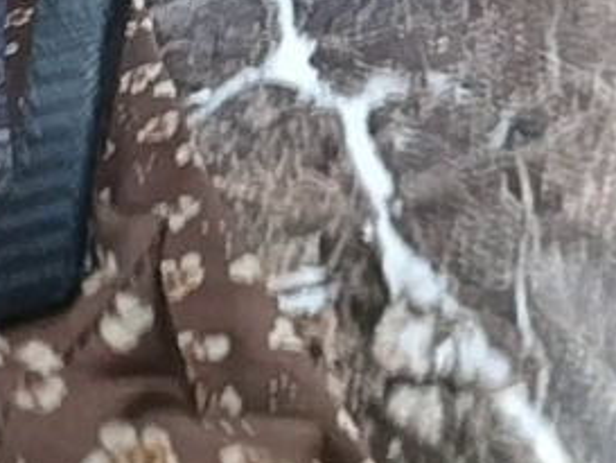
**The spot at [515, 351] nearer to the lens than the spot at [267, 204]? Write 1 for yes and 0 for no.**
1

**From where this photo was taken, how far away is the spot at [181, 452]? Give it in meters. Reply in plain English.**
The spot at [181, 452] sits about 0.08 m away.

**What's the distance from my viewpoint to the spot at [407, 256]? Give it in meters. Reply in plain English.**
It's roughly 0.14 m from the lens.

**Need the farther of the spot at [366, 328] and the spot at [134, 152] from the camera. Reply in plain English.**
Looks like the spot at [366, 328].

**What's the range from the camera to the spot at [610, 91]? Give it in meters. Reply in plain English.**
About 0.16 m.

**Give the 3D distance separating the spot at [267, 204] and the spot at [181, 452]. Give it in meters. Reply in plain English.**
I get 0.09 m.

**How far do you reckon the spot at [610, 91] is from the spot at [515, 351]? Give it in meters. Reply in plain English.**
About 0.07 m apart.

